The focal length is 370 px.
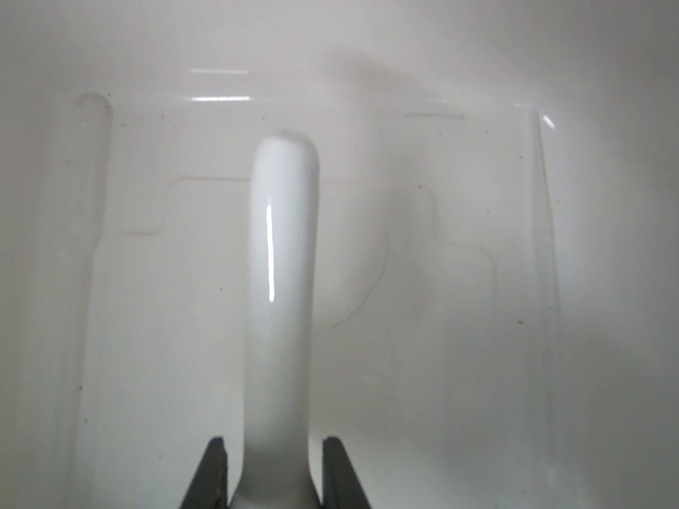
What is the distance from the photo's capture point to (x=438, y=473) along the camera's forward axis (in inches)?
5.17

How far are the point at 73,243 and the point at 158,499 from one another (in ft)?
0.30

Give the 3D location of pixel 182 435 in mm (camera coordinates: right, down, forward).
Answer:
(-56, 61, 124)

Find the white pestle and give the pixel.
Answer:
(282,277)

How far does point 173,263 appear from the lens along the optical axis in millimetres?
126

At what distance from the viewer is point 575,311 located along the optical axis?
0.14m

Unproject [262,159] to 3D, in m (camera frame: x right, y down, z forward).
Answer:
(-0.014, -0.016, 0.065)

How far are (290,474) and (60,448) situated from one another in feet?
0.34

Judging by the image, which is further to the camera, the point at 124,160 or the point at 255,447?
the point at 124,160

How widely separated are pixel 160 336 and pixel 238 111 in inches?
3.23

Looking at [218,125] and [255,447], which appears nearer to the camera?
[255,447]

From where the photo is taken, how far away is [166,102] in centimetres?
12.8

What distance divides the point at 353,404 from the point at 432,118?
0.317 ft

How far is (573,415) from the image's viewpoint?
13.7 centimetres

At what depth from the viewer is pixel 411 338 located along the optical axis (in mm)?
132

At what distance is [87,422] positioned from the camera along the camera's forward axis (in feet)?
0.39

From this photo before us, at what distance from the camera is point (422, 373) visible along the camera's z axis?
0.13 m
